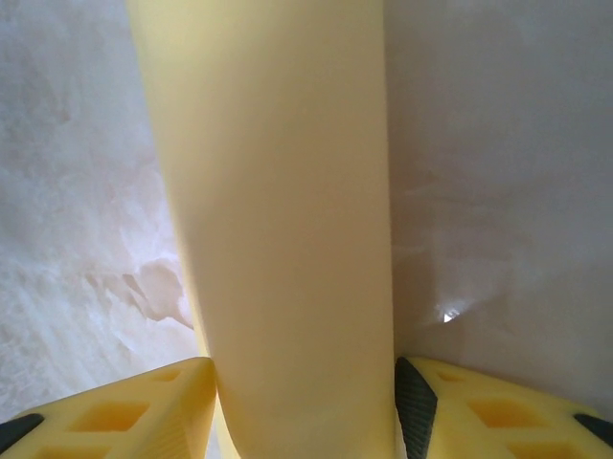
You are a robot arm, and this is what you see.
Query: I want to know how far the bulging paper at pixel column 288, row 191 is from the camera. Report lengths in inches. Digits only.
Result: 2.9
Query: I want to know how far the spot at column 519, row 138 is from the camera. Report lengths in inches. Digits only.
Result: 2.5
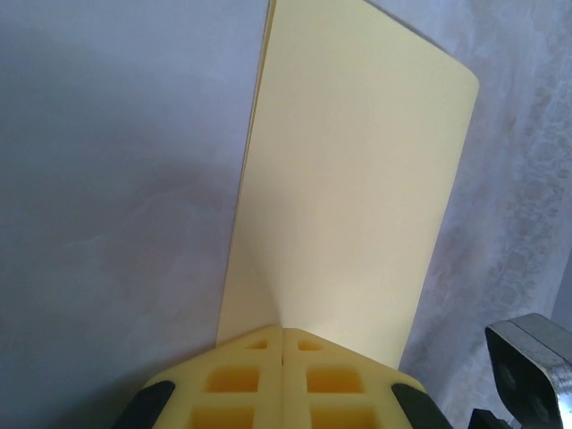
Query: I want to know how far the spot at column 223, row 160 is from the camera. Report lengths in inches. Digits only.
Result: 2.8
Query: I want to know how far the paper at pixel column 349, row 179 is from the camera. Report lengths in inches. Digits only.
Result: 3.9
